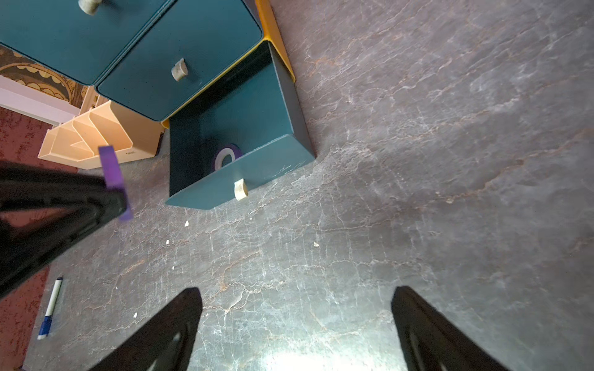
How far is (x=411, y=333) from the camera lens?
79 millimetres

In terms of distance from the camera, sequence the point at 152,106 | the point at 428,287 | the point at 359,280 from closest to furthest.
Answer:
the point at 428,287
the point at 359,280
the point at 152,106

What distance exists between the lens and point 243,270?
25.9 centimetres

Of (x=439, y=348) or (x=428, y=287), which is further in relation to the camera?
(x=428, y=287)

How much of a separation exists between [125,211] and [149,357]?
4.66 inches

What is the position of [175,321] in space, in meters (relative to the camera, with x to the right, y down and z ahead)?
(-0.044, 0.049, 0.078)

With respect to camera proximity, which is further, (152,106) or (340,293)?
(152,106)

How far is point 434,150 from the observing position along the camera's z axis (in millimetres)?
194

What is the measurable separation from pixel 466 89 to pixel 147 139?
19.40 inches

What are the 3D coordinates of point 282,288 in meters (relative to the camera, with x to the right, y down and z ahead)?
(-0.011, 0.110, 0.229)

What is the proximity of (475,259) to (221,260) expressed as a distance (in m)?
0.268

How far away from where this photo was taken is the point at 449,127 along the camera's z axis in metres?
0.193

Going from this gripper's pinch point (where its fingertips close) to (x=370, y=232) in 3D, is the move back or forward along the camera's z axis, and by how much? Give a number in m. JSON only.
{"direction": "forward", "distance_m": 0.107}

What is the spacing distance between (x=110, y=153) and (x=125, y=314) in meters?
0.340

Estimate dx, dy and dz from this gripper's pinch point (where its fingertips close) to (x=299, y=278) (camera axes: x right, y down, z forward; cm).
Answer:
(0.6, 4.7, 12.9)

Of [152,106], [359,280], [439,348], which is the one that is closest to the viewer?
[439,348]

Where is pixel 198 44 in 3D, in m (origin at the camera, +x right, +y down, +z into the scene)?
(-0.099, -0.134, 0.218)

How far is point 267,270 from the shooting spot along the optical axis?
24.3 cm

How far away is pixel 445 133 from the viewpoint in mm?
194

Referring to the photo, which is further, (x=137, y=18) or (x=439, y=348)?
(x=137, y=18)

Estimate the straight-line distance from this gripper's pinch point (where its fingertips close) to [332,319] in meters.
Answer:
0.131

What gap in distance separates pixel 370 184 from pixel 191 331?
18.4 centimetres

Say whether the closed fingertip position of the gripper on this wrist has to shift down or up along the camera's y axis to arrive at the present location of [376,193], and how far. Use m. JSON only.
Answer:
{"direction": "up", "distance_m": 0.040}

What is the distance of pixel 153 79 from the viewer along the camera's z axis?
237 mm

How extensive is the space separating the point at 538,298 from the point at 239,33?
1.062 feet

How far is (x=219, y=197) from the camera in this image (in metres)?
0.281

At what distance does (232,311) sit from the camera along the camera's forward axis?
0.825 ft
